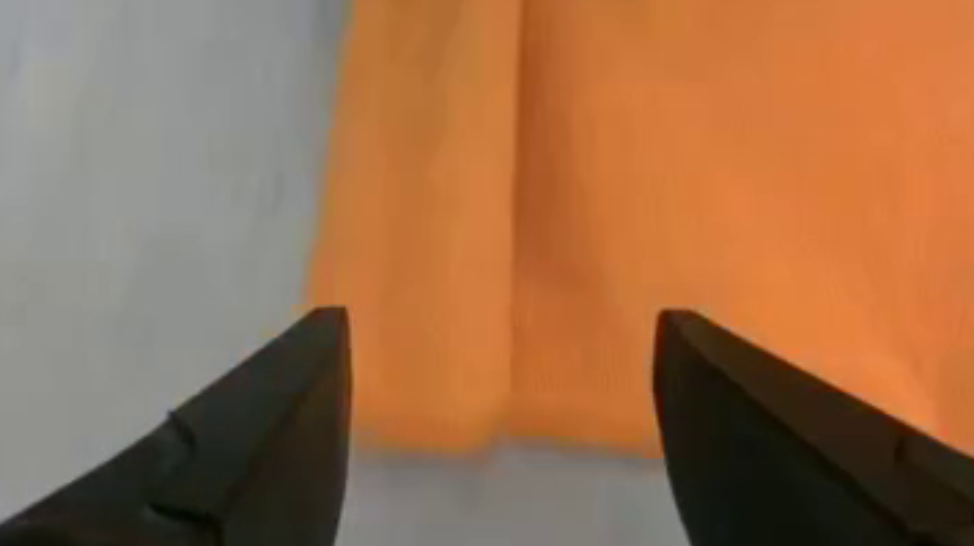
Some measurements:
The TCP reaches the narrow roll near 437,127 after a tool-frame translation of 0.8 cm left, 0.1 cm up and 8.6 cm forward.
